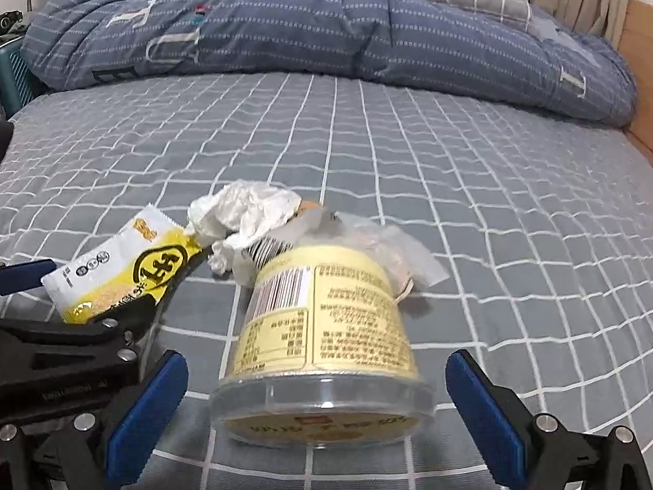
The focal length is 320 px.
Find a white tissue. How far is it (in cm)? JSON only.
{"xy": [246, 209], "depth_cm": 19.9}
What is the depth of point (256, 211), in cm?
20.0
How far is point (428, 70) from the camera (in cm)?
54.5
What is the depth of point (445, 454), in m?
0.131
